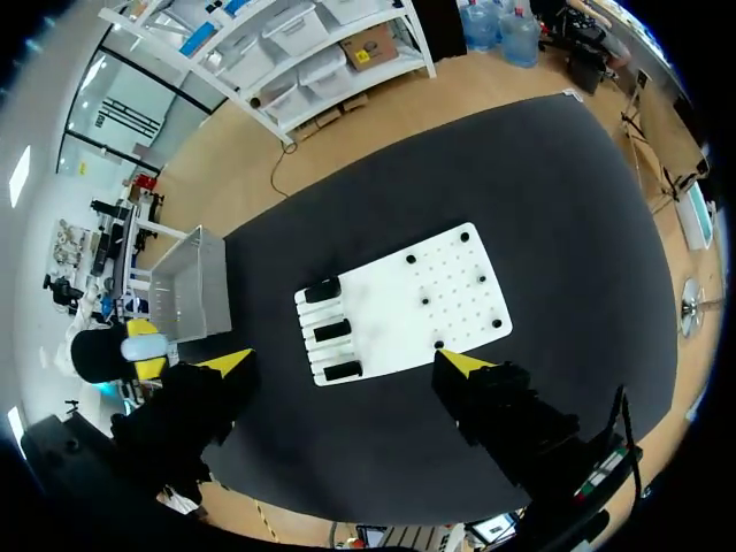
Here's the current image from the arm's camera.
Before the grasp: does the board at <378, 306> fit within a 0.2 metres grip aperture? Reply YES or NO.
YES
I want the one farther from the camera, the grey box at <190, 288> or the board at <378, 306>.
the grey box
